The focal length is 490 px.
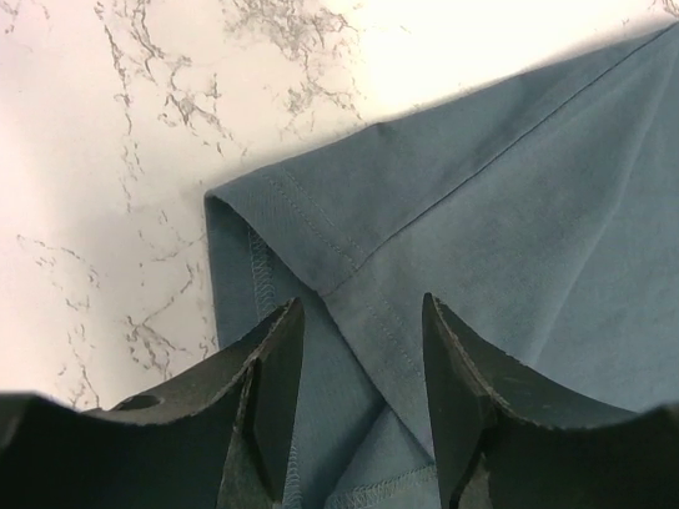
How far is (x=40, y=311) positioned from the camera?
0.503 feet

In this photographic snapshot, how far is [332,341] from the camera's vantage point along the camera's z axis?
6.86 inches

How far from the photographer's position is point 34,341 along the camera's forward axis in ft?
0.50

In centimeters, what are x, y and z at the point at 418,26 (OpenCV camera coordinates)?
(2.9, -8.5, 17.9)

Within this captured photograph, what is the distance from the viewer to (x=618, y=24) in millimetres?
199

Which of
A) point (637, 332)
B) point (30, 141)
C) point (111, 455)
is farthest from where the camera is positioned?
point (637, 332)

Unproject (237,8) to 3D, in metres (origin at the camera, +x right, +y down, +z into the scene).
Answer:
(-0.034, -0.082, 0.164)

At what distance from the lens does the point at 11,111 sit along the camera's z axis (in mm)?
150

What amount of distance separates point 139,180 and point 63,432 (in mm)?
131

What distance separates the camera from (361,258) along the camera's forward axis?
0.561ft

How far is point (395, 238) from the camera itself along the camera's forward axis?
6.98 inches

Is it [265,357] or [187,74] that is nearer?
[265,357]

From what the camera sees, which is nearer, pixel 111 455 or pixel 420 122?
pixel 111 455

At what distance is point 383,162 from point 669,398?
0.552ft

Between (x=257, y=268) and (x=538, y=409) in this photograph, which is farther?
(x=257, y=268)

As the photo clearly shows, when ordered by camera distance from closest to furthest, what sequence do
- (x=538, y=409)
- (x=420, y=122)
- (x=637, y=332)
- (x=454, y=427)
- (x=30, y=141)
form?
1. (x=538, y=409)
2. (x=454, y=427)
3. (x=30, y=141)
4. (x=420, y=122)
5. (x=637, y=332)

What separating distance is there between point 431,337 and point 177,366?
87 millimetres

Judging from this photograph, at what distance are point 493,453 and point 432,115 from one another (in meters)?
0.14

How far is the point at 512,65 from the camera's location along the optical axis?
0.19 metres

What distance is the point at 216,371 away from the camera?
92mm

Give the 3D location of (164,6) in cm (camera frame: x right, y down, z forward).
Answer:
(-5.6, -8.0, 15.8)

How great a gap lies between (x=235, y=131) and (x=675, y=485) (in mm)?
156

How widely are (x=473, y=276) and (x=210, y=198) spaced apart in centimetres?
9.9
